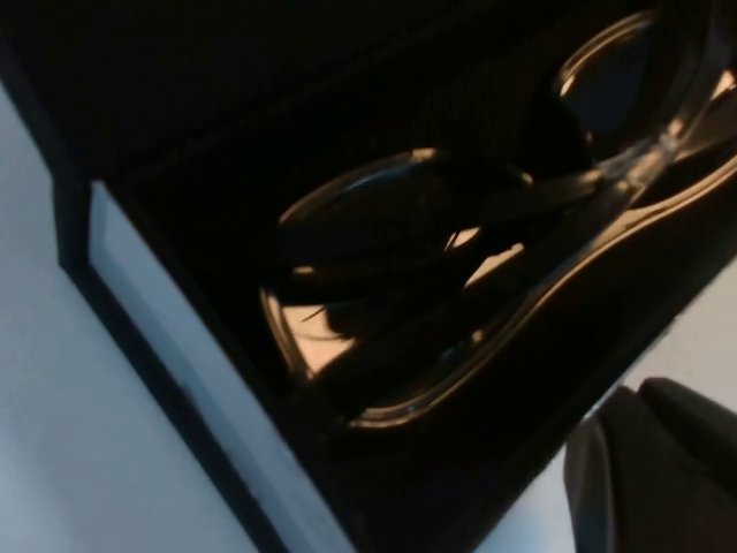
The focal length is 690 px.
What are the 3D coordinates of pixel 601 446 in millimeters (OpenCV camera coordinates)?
(32, 21, 93)

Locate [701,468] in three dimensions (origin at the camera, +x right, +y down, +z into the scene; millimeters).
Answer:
(41, 22, 85)

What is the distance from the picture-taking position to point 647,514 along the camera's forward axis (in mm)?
74

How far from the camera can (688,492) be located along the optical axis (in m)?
0.079

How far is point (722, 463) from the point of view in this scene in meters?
0.085

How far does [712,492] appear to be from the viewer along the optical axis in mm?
80

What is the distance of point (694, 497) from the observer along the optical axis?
0.078 meters

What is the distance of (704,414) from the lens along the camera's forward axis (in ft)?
0.320

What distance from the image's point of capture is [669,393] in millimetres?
105

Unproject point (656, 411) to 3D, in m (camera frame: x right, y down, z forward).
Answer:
(0.041, 0.018, 0.099)

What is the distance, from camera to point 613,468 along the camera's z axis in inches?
3.37

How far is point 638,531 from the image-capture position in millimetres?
71
